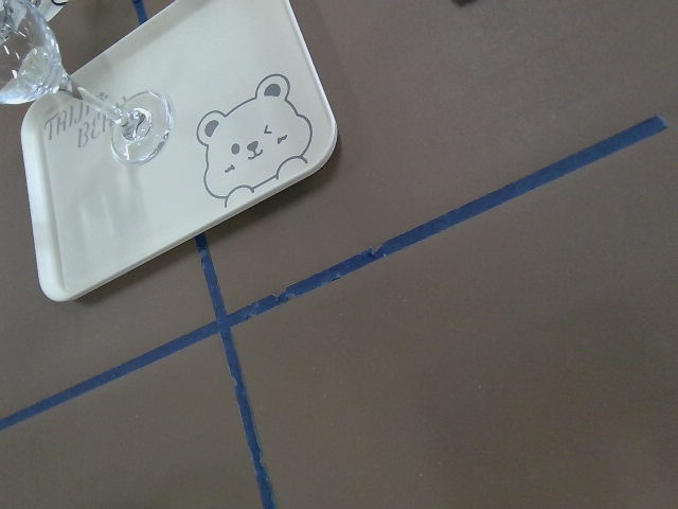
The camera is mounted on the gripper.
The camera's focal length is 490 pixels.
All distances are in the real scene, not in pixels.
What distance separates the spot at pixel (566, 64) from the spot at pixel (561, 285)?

14.5 cm

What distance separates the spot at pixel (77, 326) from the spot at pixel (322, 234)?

24.6 cm

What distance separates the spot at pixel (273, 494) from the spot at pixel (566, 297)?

23.3 cm

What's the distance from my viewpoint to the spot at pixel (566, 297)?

29.2 cm

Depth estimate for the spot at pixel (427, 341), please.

31.8 cm

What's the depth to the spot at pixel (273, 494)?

33.7 cm

